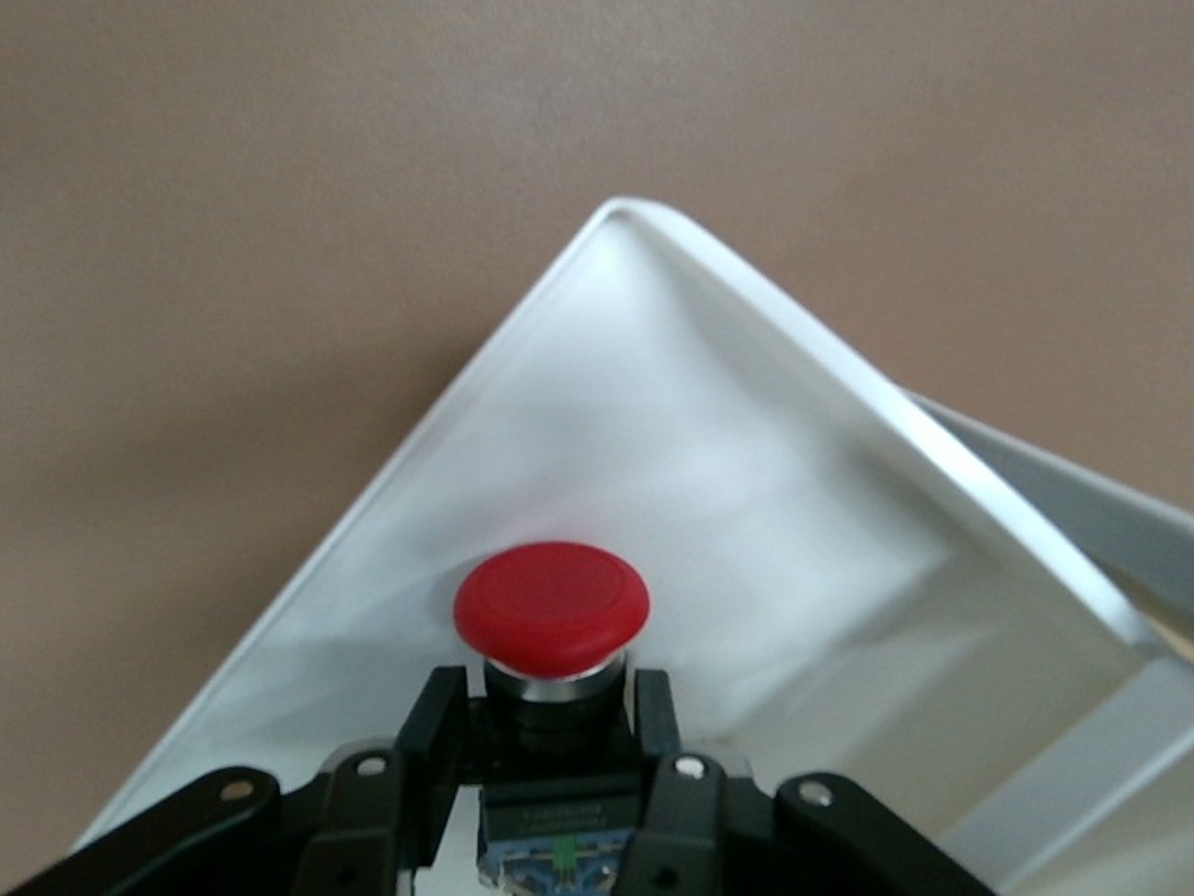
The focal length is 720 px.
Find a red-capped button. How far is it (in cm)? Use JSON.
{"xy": [549, 607], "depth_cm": 14.2}
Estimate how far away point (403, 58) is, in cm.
25.5
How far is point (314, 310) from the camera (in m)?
0.280
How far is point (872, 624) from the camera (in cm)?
17.3
